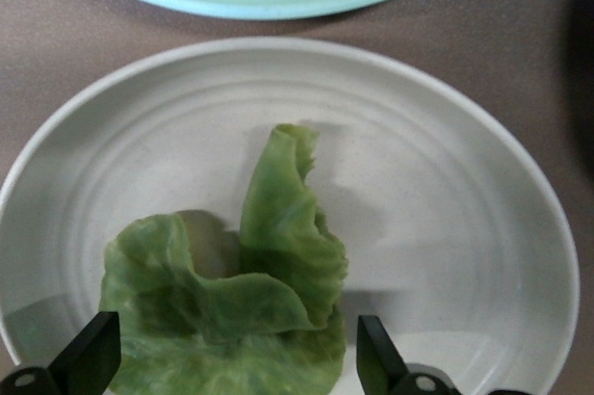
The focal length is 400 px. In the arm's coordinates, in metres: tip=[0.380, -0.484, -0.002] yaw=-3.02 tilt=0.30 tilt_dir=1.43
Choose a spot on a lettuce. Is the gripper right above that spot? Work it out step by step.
Lettuce: pixel (230, 334)
Spot straight below the gripper: (239, 334)
Error right in the image ≈ 0.000 m
Error up in the image ≈ 0.014 m
Image right, in the arm's axes = (cos(yaw), sin(yaw)) = (cos(-3.02), sin(-3.02)) = (-0.993, -0.121)
Image up, in the arm's axes = (-sin(yaw), cos(yaw)) = (0.121, -0.993)
Move = error right × image right + error up × image up = 0.000 × (-0.993, -0.121) + 0.014 × (0.121, -0.993) = (0.002, -0.014) m
Goal = tip + move = (0.380, -0.484) + (0.002, -0.014) = (0.382, -0.498) m
Distance to move = √(0.002² + (-0.014)²) = 0.014 m
Lined up (within 0.02 m)? 0.014 < 0.02, so yes
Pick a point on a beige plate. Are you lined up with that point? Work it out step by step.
Beige plate: pixel (428, 200)
Spot straight below the gripper: (239, 334)
Error right in the image ≈ 0.066 m
Error up in the image ≈ 0.064 m
Image right, in the arm's axes = (cos(yaw), sin(yaw)) = (cos(-3.02), sin(-3.02)) = (-0.993, -0.121)
Image up, in the arm's axes = (-sin(yaw), cos(yaw)) = (0.121, -0.993)
Move = error right × image right + error up × image up = 0.066 × (-0.993, -0.121) + 0.064 × (0.121, -0.993) = (-0.058, -0.072) m
Goal = tip + move = (0.380, -0.484) + (-0.058, -0.072) = (0.322, -0.556) m
Distance to move = √((-0.058)² + (-0.072)²) = 0.092 m
Lined up (within 0.02 m)? 0.092 ≥ 0.02, so no
